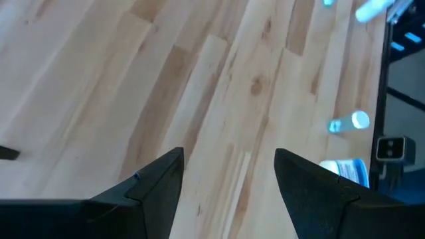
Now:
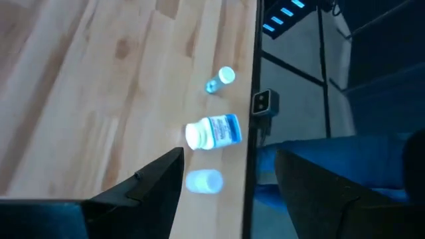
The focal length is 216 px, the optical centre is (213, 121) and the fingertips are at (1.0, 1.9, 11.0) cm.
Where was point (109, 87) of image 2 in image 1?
[244, 122]
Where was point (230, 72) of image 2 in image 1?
[365, 117]
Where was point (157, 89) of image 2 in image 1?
[284, 126]
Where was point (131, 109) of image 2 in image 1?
[261, 144]
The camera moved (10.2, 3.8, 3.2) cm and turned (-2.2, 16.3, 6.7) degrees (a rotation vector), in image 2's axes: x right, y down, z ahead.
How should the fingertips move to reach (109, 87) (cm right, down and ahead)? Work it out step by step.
In image 1: (244, 122)
Lens distortion: small
Without the rotation = (244, 122) rotated by (2.2, -16.3, -6.7) degrees = (182, 114)
Shift in x = 182 − 109 = 73 px
Pixels from centre = 182 − 213 = -31 px
Depth = (focal length × move right − pixels from centre × move ahead) / shift = (216 × 10.2 − (-31) × 3.2) / 73 = (2203.2 − (-99.2)) / 73 = 2302.4 / 73 = 31.5 cm
Right of the camera ≈ -15.4 cm
Down from the camera ≈ -4.9 cm
Offset = (right, down, depth) − fingertips = (-15.4, -4.9, 31.5) − (1.0, 1.9, 11.0) = (-16.4, -6.8, 20.5) cm
Is that point where the fingertips would close? no
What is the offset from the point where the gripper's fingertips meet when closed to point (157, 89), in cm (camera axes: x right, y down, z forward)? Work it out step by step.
In image 1: (284, 126)
Lens distortion: small
Without the rotation = (284, 126) rotated by (2.2, -16.3, -6.7) degrees = (220, 113)
Shift in x = 220 − 157 = 63 px
Pixels from centre = 220 − 213 = 7 px
Depth = (focal length × move right − pixels from centre × move ahead) / shift = (216 × 10.2 − 7 × 3.2) / 63 = (2203.2 − 22.4) / 63 = 2180.8 / 63 = 34.6 cm
Right of the camera = (x − centre x) × depth / focal length = (157 − 213) × 34.6 / 216 = -9.0 cm
Down from the camera = (y − centre y) × depth / focal length = (89 − 121) × 34.6 / 216 = -5.1 cm
Offset = (right, down, depth) − fingertips = (-9.0, -5.1, 34.6) − (1.0, 1.9, 11.0) = (-10.0, -7.0, 23.6) cm
Is that point where the fingertips would close? no
